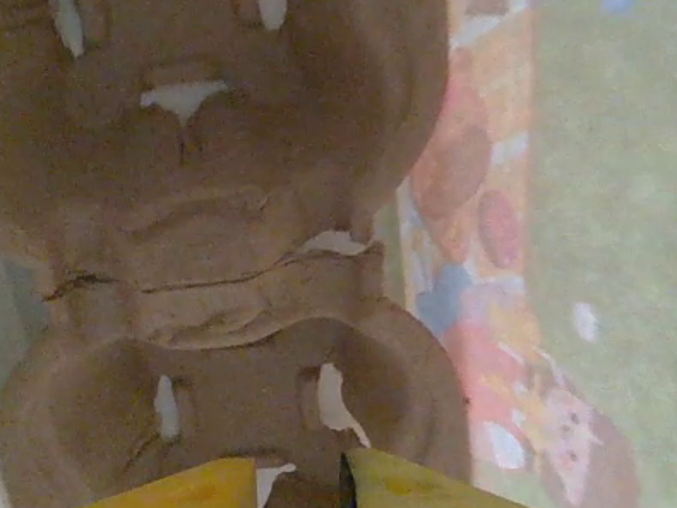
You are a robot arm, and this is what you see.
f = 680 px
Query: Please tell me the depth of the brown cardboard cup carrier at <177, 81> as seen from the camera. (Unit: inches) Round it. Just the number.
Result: 5
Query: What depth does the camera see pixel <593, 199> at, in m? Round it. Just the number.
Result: 0.19
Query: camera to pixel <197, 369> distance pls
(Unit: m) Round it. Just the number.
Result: 0.14
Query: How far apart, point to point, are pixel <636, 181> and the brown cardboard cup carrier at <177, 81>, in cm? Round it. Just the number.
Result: 12
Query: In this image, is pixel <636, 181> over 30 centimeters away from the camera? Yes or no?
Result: no
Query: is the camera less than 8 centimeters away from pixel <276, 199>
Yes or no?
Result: no
